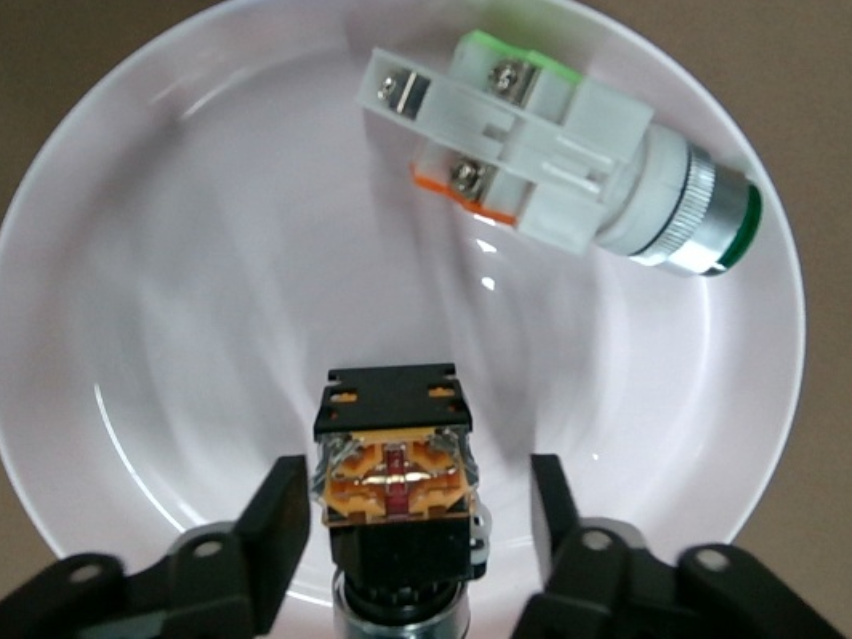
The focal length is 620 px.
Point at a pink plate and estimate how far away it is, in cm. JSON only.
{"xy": [135, 351], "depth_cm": 14.7}
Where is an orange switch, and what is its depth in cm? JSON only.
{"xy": [396, 471], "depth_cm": 13.2}
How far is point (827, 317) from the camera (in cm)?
16.6
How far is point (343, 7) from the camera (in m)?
0.118
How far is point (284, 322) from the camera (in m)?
0.149
